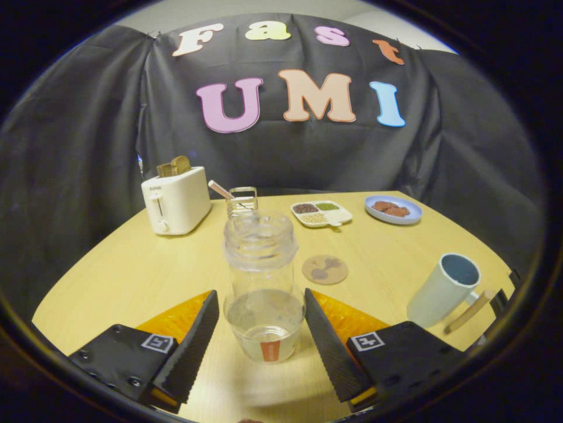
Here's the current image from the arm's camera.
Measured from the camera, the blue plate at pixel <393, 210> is 51.6 centimetres away.
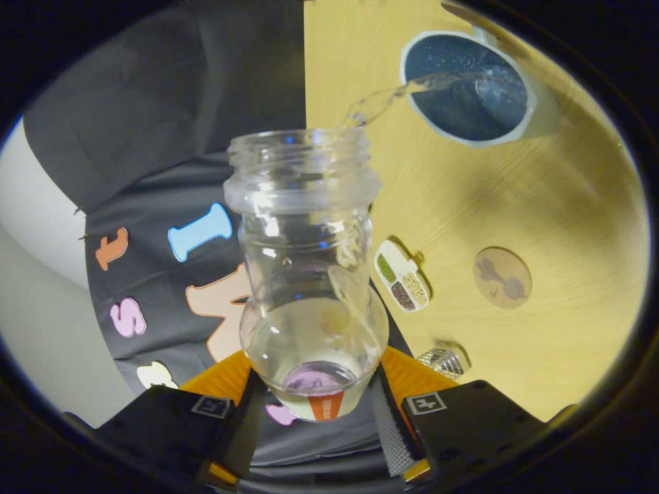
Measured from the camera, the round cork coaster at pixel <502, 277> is 20.3 centimetres away.
